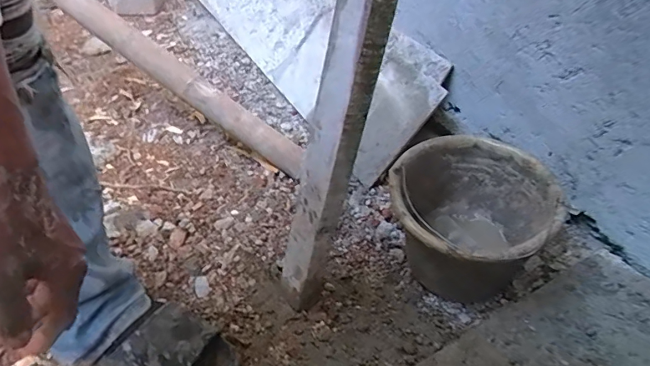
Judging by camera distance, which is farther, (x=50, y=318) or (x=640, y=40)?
(x=640, y=40)

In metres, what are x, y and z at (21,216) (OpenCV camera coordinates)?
(-0.222, 0.025, 0.315)

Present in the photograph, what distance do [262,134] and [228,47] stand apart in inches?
25.23

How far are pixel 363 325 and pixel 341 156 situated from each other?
10.84 inches

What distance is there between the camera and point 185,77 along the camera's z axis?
0.930m

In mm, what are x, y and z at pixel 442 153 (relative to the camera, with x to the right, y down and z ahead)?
(198, -50, 727)

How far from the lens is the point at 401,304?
2.258 ft

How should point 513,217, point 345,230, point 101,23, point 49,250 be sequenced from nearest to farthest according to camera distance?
point 49,250
point 513,217
point 345,230
point 101,23

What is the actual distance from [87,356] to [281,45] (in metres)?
0.940

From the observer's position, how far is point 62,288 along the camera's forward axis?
360 millimetres

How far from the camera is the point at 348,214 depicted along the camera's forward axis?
857 millimetres

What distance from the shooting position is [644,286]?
26.26 inches

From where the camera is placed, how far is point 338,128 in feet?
1.685

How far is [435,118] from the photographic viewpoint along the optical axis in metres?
0.995

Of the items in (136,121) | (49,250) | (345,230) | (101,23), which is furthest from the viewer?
(136,121)

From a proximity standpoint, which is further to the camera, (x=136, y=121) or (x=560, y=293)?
(x=136, y=121)

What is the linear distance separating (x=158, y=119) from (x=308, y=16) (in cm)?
48.6

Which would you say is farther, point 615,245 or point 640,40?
point 615,245

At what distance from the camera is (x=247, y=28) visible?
1382 mm

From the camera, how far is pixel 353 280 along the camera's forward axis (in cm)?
73.1

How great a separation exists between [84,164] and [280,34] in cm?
88.2

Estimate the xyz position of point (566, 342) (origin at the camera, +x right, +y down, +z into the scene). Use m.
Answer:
(0.331, 0.218, 0.590)

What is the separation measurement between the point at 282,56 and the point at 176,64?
37.1cm
